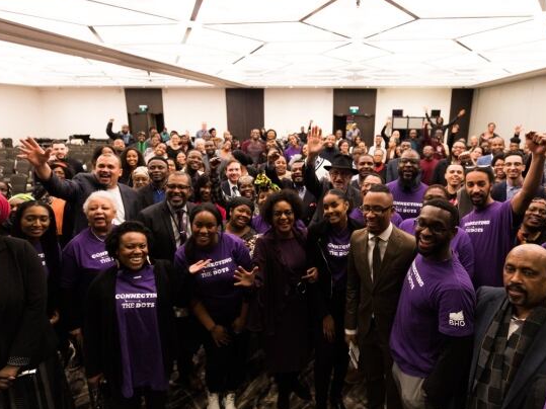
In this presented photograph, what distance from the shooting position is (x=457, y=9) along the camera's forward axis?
3540 millimetres

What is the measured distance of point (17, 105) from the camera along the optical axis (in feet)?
55.1

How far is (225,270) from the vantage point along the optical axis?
90.0 inches

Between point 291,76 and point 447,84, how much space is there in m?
6.44

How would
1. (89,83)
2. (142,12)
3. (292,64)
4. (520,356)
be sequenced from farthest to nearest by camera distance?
1. (89,83)
2. (292,64)
3. (142,12)
4. (520,356)

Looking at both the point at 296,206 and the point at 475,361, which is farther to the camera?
the point at 296,206

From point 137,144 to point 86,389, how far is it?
25.0ft

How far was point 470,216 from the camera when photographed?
247 cm

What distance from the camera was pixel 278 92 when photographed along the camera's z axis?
15.2 meters

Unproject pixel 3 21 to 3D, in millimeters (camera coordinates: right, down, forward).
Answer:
(-3425, -2355, 4552)

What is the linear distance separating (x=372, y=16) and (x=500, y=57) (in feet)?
13.9

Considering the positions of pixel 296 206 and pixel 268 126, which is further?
pixel 268 126

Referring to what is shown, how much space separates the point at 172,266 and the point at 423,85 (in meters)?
13.2

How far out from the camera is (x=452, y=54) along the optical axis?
6.11 metres

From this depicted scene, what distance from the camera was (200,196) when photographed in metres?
3.46

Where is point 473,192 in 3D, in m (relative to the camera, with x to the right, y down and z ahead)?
(1.53, -0.09, 2.37)

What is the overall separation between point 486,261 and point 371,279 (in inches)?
41.0

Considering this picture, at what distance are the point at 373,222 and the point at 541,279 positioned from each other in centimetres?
86

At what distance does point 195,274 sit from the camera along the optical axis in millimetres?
2288

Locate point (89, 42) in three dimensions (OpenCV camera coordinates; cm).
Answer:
(-300, -270, 574)

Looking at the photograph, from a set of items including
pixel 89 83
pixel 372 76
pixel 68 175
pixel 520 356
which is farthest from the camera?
pixel 89 83

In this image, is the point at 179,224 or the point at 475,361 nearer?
the point at 475,361

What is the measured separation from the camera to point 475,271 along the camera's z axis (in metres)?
2.37
